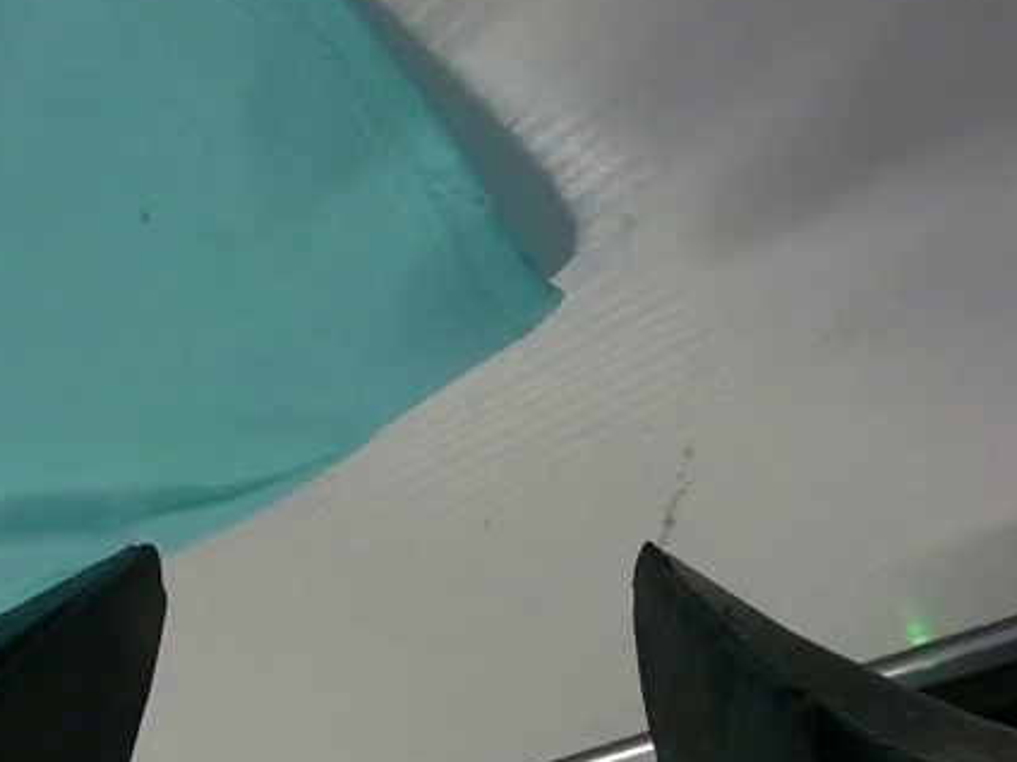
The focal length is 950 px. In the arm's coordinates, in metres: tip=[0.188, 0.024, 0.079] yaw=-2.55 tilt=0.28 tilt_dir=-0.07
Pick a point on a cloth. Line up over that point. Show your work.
Cloth: pixel (58, 228)
Going straight down, the gripper lands at: (478, 336)
Error right in the image ≈ -0.094 m
Error up in the image ≈ 0.015 m
Image right, in the arm's axes = (cos(yaw), sin(yaw)) = (cos(-2.55), sin(-2.55)) = (-0.830, -0.558)
Image up, in the arm's axes = (-sin(yaw), cos(yaw)) = (0.558, -0.830)
Move = error right * image right + error up * image up = -0.094 * (-0.830, -0.558) + 0.015 * (0.558, -0.830) = (0.086, 0.040) m
Target = tip + move = (0.188, 0.024) + (0.086, 0.040) = (0.274, 0.064) m
Length of the move = sqrt(0.086^2 + 0.040^2) = 0.095 m
Lined up to begin with (within 0.02 m)? 0.095 >= 0.02, so no
